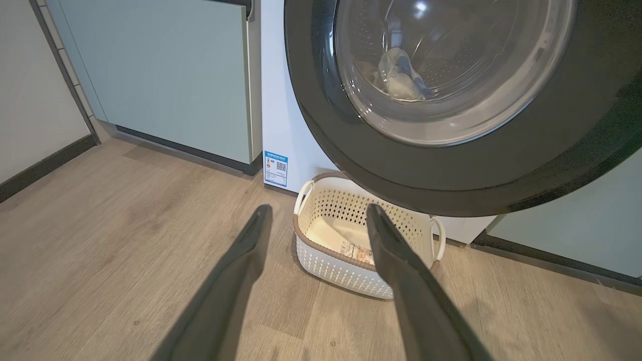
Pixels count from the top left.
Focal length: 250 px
true distance the point at column 324, row 40 to the point at column 290, row 187	406 mm.
farther from lens, the point at column 290, row 187 or the point at column 482, row 16	The point at column 290, row 187.
the point at column 544, row 277 z distance from camera	632 mm.
